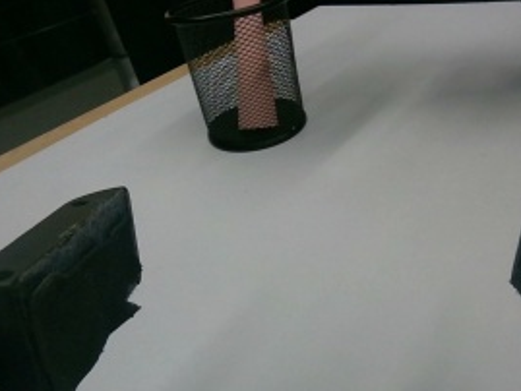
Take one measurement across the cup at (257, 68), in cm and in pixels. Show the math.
Real size: about 7.6 cm
Edge pixels: (191, 76), (295, 64)
Apparent size = sqrt((295 - 191)^2 + (76 - 64)^2) = 105 px
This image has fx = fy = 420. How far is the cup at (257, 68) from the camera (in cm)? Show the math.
Distance = focal length * real size / apparent size = 420 * 7.6 / 105 = 30.4 cm
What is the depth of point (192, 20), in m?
0.268
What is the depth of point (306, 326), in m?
0.189
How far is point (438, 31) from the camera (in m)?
0.477
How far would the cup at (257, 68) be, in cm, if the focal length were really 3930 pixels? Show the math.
Distance = focal length * real size / apparent size = 3930 * 7.6 / 105 = 284.5 cm
